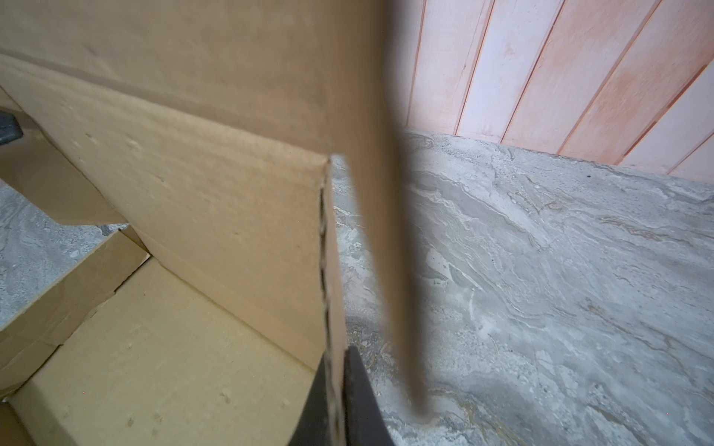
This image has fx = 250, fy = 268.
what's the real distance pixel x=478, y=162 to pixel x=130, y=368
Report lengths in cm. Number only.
44.8
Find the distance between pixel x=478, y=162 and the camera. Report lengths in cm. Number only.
34.9
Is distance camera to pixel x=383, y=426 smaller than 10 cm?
yep
